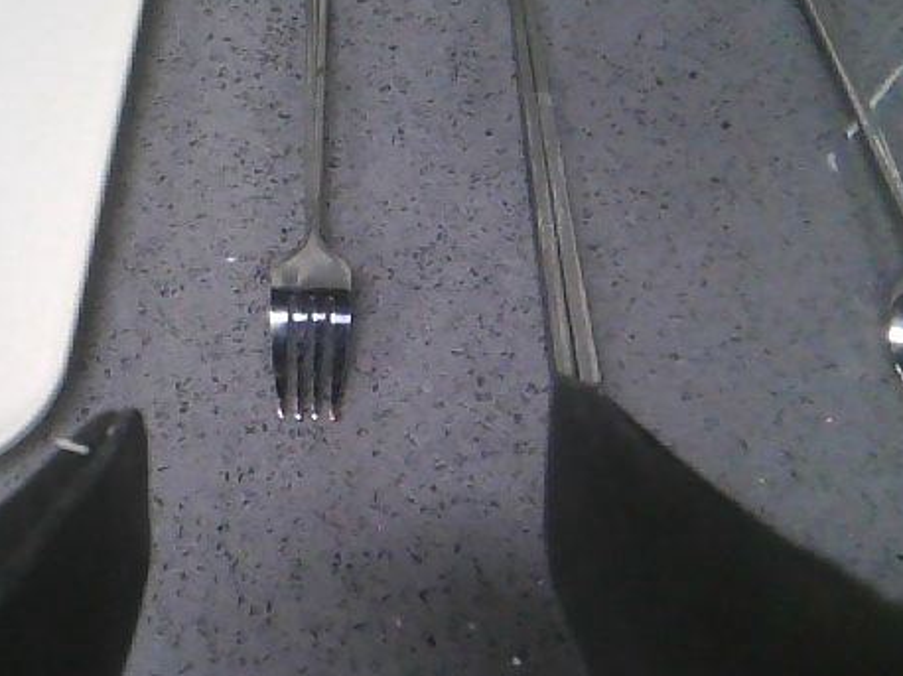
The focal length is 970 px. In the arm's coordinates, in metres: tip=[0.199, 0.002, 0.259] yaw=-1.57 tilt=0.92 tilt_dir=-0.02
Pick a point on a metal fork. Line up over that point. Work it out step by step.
Metal fork: at (308, 312)
Spot straight below the gripper: (351, 664)
Gap right in the image ≈ -0.011 m
Gap up in the image ≈ 0.092 m
Image right, in the arm's axes = (cos(yaw), sin(yaw)) = (cos(-1.57), sin(-1.57)) = (0.001, -1.000)
Image up, in the arm's axes = (-sin(yaw), cos(yaw)) = (1.000, 0.001)
Move = gap right × image right + gap up × image up = -0.011 × (0.001, -1.000) + 0.092 × (1.000, 0.001) = (0.092, 0.011) m
New position = tip + move = (0.199, 0.002) + (0.092, 0.011) = (0.291, 0.013) m
Length of the move = √(0.092² + 0.011²) = 0.093 m
Lined up already (within 0.02 m)? 0.093 ≥ 0.02, so no
